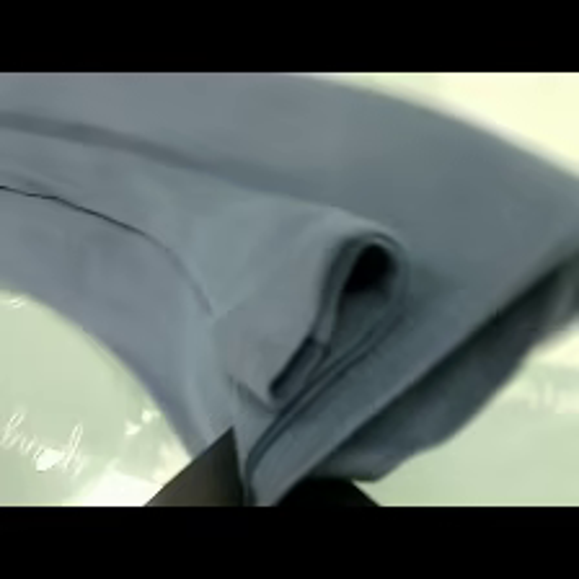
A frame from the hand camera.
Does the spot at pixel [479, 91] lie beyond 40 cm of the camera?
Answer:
No.
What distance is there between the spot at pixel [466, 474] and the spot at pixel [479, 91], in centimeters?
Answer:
About 19.6 cm.
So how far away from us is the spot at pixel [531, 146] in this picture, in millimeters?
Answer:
About 275 mm.
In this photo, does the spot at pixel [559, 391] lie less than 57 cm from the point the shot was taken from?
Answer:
Yes.
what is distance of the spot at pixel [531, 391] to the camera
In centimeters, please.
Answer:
About 29.9 cm.
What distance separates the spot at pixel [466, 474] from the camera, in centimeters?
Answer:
About 32.2 cm.
